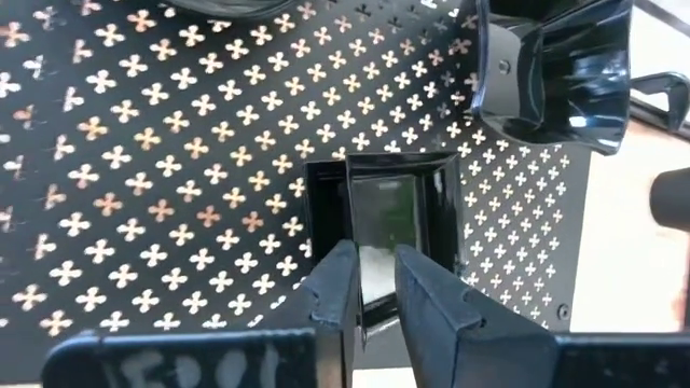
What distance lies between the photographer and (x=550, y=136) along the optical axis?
0.18 m

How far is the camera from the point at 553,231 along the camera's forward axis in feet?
0.65

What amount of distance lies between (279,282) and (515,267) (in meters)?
0.13

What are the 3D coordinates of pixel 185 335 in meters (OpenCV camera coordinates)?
(-0.017, 0.014, 0.035)

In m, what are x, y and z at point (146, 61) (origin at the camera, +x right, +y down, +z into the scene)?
(-0.069, -0.047, 0.119)

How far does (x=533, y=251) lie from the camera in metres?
0.19

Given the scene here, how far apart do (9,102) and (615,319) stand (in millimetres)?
618

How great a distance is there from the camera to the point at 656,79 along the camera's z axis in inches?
18.83

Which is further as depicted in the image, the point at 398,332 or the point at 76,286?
the point at 398,332

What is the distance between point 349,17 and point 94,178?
0.12 metres

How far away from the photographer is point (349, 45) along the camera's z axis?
0.15 metres

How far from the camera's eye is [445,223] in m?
0.15

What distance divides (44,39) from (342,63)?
10.1 cm

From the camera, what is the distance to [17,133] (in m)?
0.11

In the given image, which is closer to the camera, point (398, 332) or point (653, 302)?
point (398, 332)

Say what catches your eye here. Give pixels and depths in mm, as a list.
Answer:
- small glossy black square plate (380, 233): 149 mm

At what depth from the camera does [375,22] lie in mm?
153

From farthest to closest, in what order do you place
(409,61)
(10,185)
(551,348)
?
(409,61)
(10,185)
(551,348)
